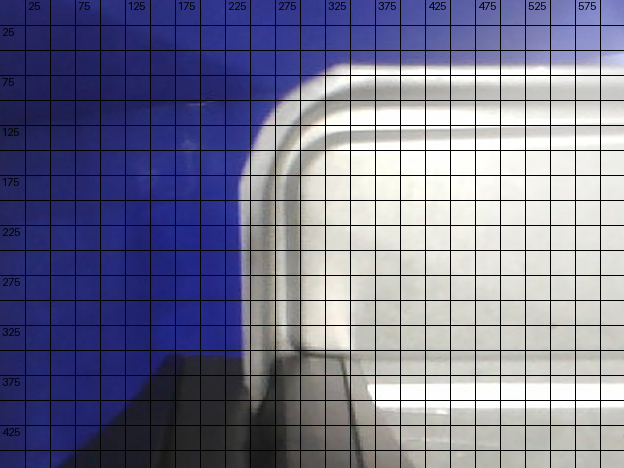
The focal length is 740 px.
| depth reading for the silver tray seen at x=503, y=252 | 136 mm |
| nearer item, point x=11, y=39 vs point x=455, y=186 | point x=455, y=186 |
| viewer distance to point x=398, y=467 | 92 mm |
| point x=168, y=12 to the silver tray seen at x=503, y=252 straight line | 228 mm |
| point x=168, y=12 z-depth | 318 mm |
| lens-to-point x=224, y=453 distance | 95 mm |
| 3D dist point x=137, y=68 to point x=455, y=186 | 245 mm |
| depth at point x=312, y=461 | 91 mm |
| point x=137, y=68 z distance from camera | 343 mm |
